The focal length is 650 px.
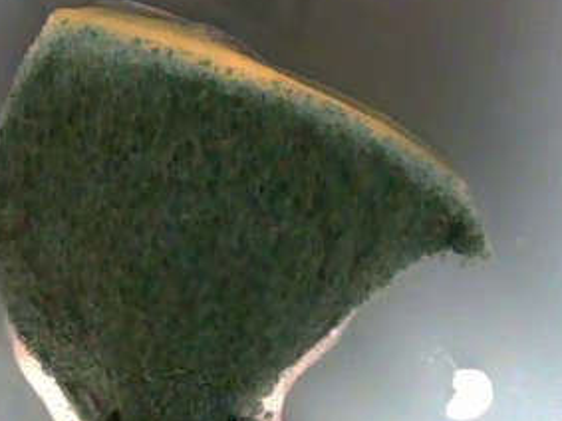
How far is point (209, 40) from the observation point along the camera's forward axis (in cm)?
9.3

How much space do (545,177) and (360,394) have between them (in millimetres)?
46

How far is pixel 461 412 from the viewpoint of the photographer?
117 millimetres

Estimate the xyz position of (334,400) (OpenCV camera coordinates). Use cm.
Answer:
(0.9, 3.2, 11.2)

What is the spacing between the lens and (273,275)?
0.273ft

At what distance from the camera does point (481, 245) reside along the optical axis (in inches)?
4.26

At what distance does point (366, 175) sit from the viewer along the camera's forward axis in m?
0.086

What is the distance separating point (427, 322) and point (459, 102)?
0.036 m

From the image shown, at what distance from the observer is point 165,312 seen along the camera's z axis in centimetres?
8.1

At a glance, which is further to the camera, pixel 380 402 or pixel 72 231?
pixel 380 402

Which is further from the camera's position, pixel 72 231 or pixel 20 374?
pixel 20 374

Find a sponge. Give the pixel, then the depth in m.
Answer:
[207,217], 0.081 m

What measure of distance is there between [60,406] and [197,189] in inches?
2.04

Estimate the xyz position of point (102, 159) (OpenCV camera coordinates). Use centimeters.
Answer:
(-2.3, -0.6, 8.0)

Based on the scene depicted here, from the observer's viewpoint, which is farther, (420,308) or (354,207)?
(420,308)

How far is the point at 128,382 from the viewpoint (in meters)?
0.080

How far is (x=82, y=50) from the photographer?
0.079 metres

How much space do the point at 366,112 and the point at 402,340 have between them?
0.127 feet
